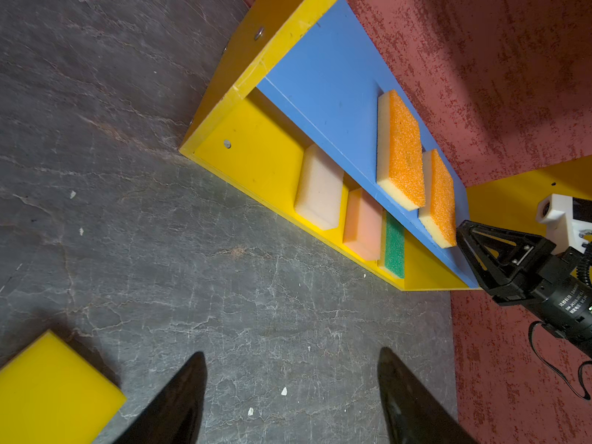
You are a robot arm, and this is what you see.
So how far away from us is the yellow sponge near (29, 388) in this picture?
15.2 centimetres
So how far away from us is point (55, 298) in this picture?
18.4 centimetres
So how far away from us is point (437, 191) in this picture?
33.1 centimetres
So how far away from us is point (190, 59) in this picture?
30.3 centimetres
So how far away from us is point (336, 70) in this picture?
24.7 centimetres
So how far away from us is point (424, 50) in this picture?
41.9 centimetres
